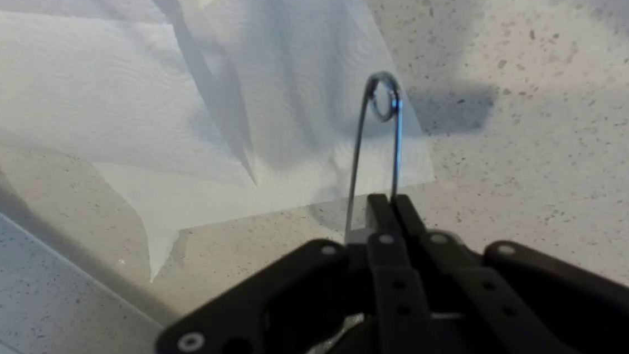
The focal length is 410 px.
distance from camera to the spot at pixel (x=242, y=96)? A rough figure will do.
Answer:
10 in
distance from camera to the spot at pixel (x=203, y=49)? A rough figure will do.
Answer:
9 in
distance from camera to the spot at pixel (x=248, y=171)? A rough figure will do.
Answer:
11 in
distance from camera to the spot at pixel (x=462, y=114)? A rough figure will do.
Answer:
9 in
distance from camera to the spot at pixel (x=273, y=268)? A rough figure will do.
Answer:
4 in
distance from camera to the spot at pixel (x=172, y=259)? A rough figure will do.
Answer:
17 in
